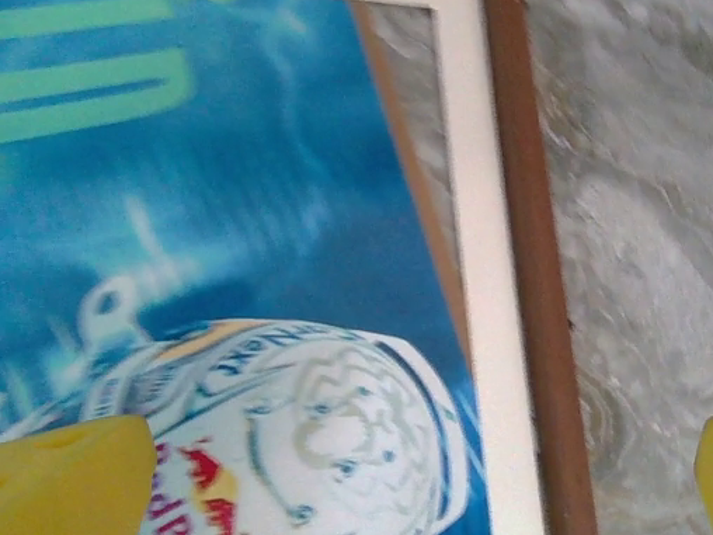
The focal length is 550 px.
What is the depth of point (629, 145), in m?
0.289
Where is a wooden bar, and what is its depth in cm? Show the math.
Position in the image: (552, 379)
Endpoints: (513, 243), (556, 237)
Size in the image = √((556 − 513)² + (243 − 237)²) = 43 px
Physical size ≈ 2.0 cm
Depth = focal length × physical size / size in the image = 550 × 2.0 / 43 = 25.6 cm
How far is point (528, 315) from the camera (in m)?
0.251
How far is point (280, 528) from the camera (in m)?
0.204
